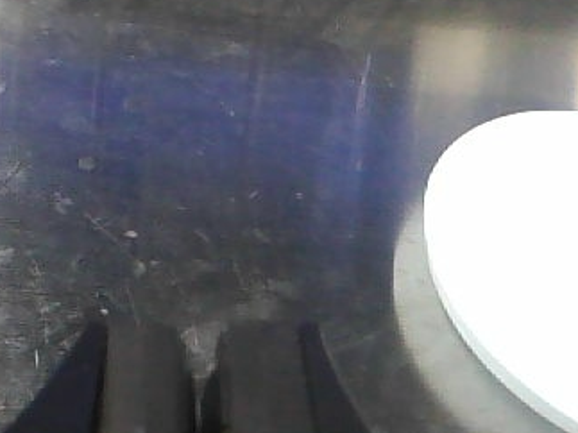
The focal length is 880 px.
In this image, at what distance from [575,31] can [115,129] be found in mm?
276

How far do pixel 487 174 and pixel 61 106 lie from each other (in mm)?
197

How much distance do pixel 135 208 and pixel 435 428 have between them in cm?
14.6

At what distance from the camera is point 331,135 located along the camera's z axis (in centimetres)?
42.8

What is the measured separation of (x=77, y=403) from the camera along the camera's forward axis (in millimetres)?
94

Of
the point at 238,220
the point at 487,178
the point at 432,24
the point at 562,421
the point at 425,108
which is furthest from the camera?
the point at 432,24

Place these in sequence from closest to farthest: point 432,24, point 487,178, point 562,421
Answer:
1. point 562,421
2. point 487,178
3. point 432,24

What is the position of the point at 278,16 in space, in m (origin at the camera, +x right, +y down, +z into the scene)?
(-0.006, -0.108, 0.482)

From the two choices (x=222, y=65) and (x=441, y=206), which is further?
(x=222, y=65)

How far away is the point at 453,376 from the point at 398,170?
0.11m

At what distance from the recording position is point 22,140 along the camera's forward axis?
15.09 inches

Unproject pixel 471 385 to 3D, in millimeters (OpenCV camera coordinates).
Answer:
(68, 63, 351)

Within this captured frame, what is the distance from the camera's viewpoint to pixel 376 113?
44.5 cm

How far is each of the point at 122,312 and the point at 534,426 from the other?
0.16 metres

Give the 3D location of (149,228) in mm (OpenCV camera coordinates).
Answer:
(-58, 5, 366)

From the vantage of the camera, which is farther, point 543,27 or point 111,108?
point 543,27

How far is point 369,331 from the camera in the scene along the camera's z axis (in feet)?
1.17

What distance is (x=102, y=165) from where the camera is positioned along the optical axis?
0.38m

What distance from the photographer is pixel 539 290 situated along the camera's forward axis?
389 mm

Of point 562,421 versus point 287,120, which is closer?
point 562,421

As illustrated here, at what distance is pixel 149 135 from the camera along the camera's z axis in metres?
0.40

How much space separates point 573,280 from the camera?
1.306ft

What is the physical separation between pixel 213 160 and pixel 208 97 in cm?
4.3
